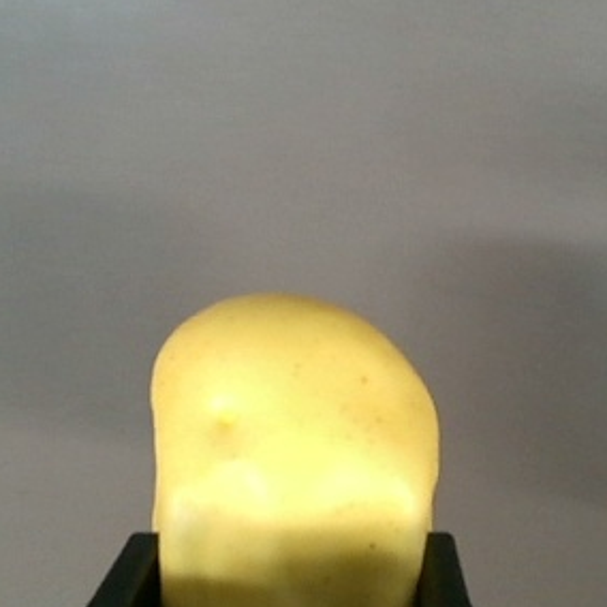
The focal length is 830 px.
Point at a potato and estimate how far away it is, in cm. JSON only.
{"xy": [289, 526], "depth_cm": 13.4}
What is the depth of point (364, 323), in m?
0.150
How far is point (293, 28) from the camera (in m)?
0.262
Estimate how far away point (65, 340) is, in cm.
30.6
